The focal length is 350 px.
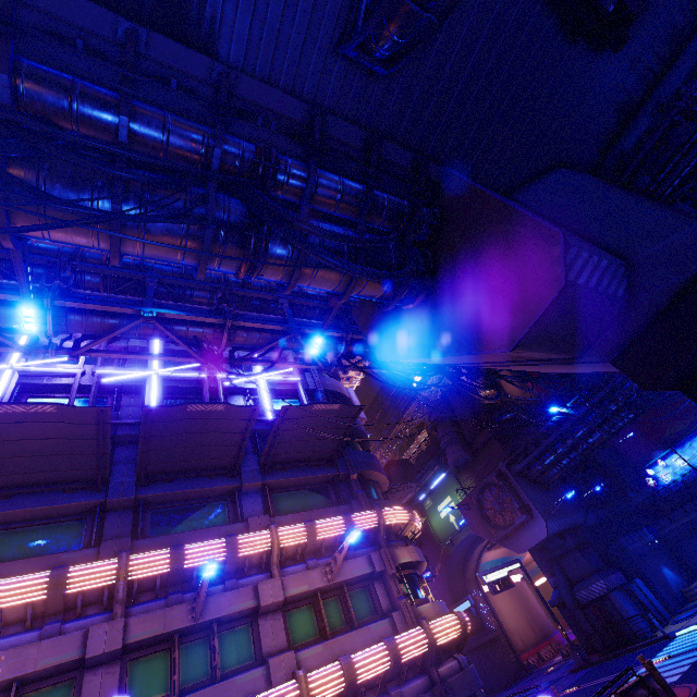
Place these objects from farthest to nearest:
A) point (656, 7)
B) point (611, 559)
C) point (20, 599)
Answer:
point (611, 559)
point (20, 599)
point (656, 7)

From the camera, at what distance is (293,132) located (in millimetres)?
7773

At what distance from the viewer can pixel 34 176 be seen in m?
5.56

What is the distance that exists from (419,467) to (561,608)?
22.9 meters

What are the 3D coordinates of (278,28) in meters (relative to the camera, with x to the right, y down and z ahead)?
(-1.39, -6.32, 6.89)

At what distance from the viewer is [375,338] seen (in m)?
12.1

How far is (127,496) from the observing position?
43.9 feet

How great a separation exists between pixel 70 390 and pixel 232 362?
9543mm

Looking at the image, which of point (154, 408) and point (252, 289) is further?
point (252, 289)

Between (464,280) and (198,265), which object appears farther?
(464,280)

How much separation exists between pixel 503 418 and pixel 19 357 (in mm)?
43621

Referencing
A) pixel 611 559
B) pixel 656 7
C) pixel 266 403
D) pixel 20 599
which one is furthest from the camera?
pixel 611 559

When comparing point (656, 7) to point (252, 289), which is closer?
point (656, 7)

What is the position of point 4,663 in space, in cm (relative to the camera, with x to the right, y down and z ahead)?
(-914, 838, 927)

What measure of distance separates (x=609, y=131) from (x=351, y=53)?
30.4ft

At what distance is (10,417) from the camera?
34.2ft

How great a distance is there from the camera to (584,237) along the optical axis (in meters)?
9.15

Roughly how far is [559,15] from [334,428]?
1580cm

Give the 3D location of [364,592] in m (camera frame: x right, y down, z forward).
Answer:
(0.67, 10.38, 14.79)

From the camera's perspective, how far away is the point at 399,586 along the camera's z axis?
14.7 m

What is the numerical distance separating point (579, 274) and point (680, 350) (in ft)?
13.2

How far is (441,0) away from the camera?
7488mm

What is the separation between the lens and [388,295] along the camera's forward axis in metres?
9.70
